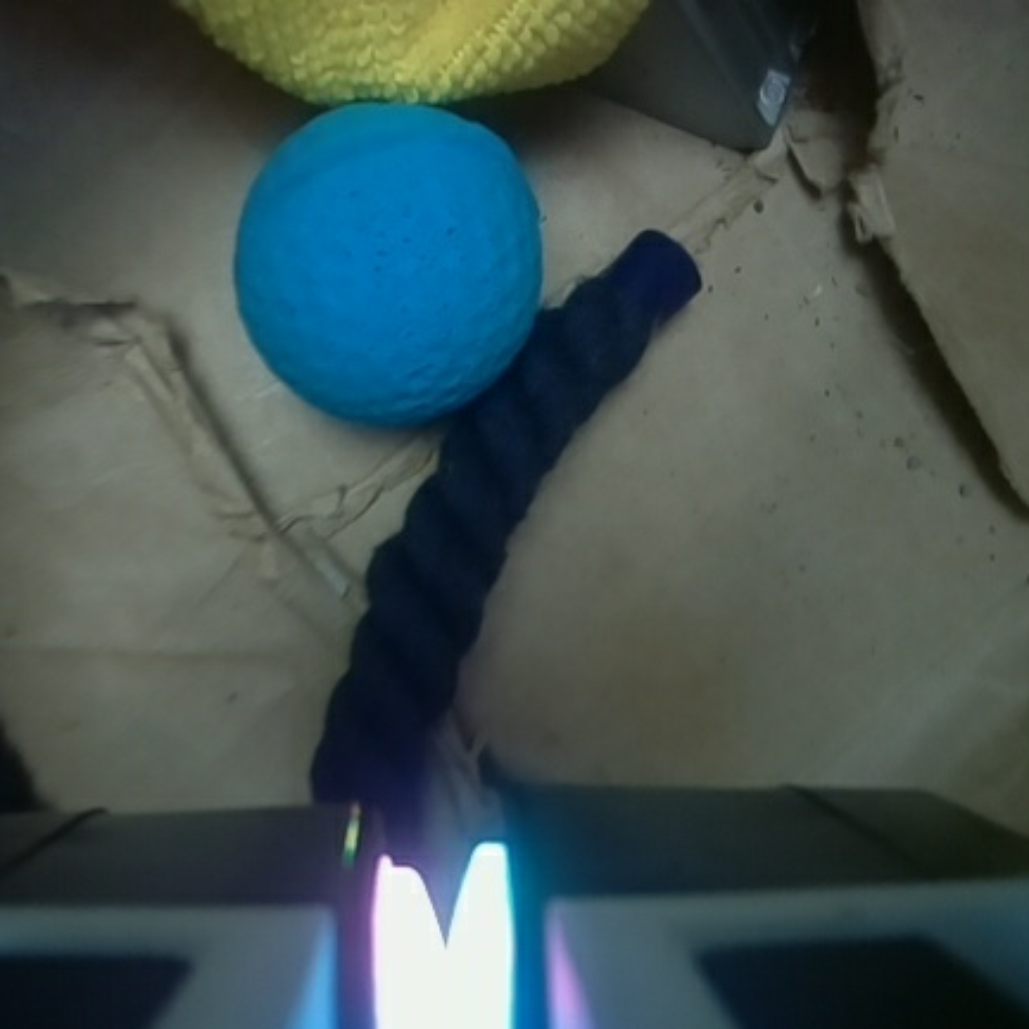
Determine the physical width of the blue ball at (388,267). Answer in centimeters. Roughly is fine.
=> about 4 centimeters
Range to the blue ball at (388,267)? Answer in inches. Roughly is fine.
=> about 4 inches
